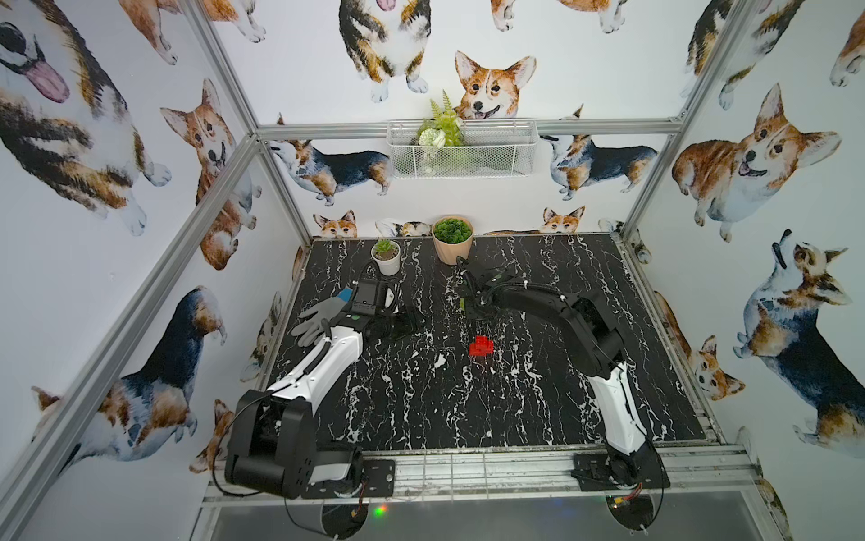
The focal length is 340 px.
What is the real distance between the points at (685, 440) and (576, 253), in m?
0.62
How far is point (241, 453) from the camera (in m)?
0.42
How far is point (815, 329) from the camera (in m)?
0.63
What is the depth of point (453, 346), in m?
0.96
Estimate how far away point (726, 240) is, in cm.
84.1
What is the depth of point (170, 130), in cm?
67.3
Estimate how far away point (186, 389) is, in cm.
69.0
